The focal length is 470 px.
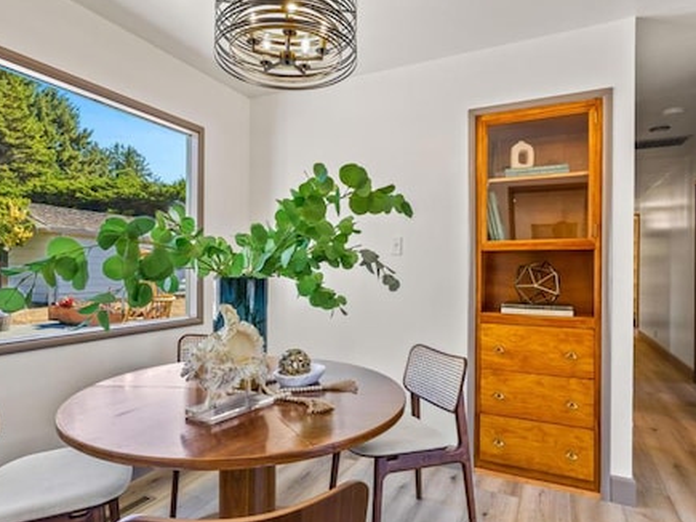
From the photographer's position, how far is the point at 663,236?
19.6 feet

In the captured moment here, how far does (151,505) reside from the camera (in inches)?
86.1

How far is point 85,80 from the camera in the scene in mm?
2279

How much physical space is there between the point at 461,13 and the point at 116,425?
231cm

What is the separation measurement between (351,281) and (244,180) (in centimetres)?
113

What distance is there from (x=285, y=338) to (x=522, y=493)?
174 centimetres

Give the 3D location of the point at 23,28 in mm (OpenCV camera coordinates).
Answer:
(-1403, -1004, 2004)

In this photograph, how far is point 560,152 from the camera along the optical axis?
8.43 feet

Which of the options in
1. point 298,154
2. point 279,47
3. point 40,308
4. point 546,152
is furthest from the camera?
point 298,154

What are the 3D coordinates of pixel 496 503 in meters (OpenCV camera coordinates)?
(0.73, 1.19, 2.26)

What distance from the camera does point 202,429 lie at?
4.05 ft

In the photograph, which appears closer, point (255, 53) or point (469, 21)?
point (255, 53)

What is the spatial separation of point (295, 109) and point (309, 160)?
39 centimetres

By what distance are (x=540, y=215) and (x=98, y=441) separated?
7.83 ft

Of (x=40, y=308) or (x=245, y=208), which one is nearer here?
(x=40, y=308)

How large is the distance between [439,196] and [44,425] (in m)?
2.34

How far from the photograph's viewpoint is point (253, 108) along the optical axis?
3463 millimetres

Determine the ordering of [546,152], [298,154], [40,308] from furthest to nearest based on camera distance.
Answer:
[298,154], [546,152], [40,308]

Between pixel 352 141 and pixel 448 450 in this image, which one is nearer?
pixel 448 450

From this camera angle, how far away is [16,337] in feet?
6.64

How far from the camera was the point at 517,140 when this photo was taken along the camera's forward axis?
2670 mm

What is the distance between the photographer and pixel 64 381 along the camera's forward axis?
214 centimetres

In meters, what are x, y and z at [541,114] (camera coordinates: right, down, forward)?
(1.05, -0.79, 2.57)
